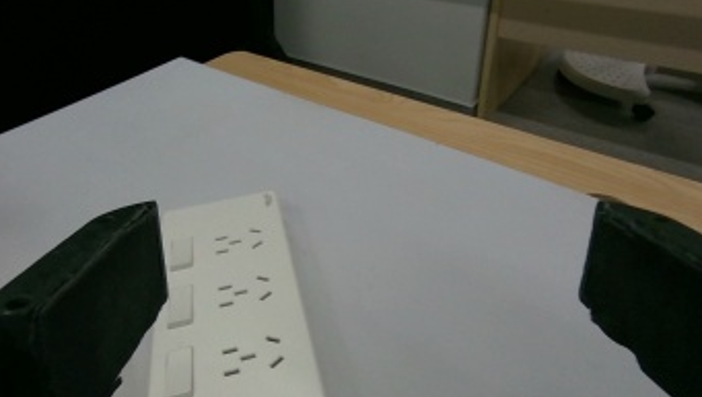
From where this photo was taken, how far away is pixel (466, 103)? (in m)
It's about 1.540 m away.
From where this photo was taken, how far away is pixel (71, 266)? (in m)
It's about 0.067 m away.
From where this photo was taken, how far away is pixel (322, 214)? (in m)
It's about 0.350 m away.
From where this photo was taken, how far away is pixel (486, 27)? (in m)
It's about 1.365 m away.
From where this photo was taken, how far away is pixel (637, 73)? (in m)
It's about 1.602 m away.
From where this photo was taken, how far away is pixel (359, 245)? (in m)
It's about 0.324 m away.
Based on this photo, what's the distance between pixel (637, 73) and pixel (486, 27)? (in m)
~0.648 m
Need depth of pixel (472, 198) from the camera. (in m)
Pixel (472, 198) sits about 0.358 m away.
